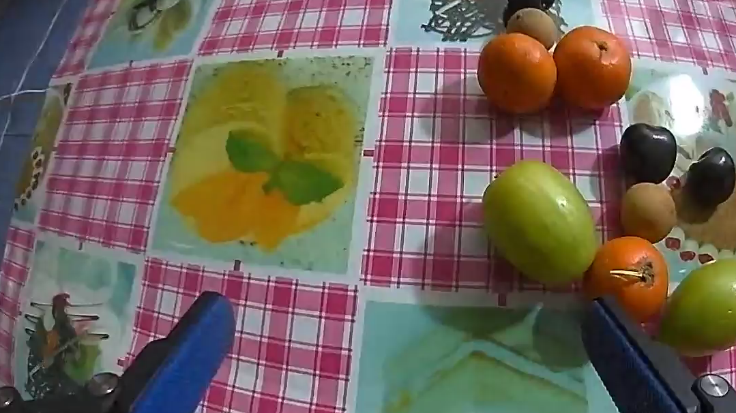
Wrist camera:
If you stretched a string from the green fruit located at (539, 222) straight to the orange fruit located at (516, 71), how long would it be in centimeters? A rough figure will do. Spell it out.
Seven centimetres.

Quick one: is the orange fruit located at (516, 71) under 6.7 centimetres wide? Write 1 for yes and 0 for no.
1

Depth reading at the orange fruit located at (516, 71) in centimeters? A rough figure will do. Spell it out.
Seventeen centimetres.

